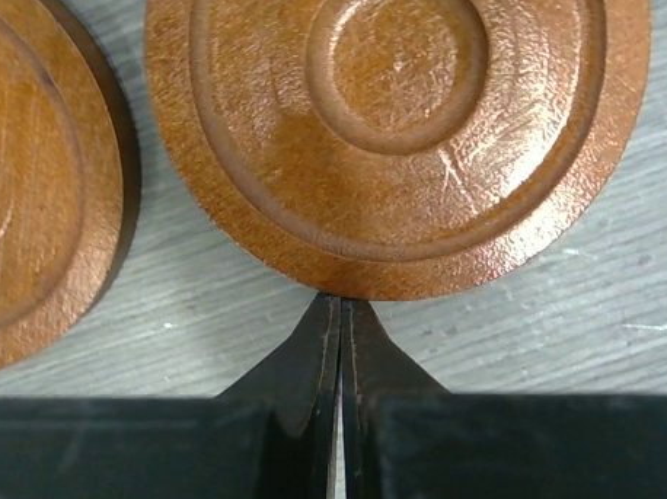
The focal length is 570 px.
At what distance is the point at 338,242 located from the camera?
135 millimetres

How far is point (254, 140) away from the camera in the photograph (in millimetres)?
130

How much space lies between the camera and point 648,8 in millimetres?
115

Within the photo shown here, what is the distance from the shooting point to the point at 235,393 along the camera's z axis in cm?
8.2

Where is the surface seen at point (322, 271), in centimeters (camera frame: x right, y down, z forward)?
(-0.2, 0.5, 13.5)

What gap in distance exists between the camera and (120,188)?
13.3cm

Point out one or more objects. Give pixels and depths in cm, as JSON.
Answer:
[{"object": "wooden coaster", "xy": [398, 86], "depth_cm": 12.8}]

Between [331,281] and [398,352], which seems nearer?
[398,352]

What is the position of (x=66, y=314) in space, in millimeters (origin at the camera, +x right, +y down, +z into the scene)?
(-66, 16, 144)

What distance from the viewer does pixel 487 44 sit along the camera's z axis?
12.2cm

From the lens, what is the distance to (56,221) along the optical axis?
13.9 centimetres

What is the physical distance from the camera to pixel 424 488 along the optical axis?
1.21 inches

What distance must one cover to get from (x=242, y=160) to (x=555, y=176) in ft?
0.23

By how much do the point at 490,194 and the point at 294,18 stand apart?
0.191ft

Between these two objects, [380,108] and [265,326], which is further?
[265,326]

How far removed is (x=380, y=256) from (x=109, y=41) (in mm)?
81

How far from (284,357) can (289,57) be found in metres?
0.07

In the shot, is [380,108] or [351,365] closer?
[351,365]
